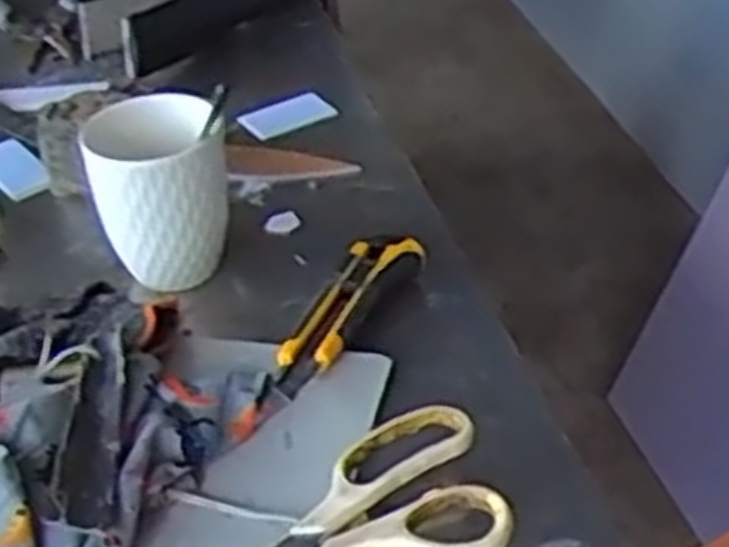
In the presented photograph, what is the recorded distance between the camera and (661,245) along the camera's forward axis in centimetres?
218.8

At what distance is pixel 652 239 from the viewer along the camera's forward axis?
2186 mm

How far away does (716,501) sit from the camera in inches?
61.57

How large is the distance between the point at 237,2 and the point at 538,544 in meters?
0.626

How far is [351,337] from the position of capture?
666mm

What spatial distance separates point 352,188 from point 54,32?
36.2 centimetres

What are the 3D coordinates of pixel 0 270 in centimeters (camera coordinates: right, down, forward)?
(-23.5, -0.2, 75.6)

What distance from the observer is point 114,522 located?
54.2 centimetres

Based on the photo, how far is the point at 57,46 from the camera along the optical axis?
103.2 centimetres

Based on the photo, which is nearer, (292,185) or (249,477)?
(249,477)

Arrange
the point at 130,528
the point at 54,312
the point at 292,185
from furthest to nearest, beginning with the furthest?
the point at 292,185, the point at 54,312, the point at 130,528

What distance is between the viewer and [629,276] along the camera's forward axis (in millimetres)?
2053

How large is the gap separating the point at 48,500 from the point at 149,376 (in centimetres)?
10.4

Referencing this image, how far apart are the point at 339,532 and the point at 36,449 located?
152 mm

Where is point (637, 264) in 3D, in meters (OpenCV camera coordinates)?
(0.475, -0.016, 2.082)

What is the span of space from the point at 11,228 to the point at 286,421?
278 millimetres

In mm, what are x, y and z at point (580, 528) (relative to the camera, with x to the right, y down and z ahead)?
(101, 120, 561)

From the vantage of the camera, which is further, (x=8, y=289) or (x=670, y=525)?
(x=670, y=525)

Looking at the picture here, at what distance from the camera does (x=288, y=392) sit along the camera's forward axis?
0.620 metres

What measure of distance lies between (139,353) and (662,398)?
1.110 metres

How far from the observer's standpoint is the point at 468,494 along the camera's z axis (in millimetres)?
544

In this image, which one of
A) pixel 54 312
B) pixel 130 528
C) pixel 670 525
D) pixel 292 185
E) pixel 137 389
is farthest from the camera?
pixel 670 525

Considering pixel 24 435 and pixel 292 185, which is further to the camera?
pixel 292 185
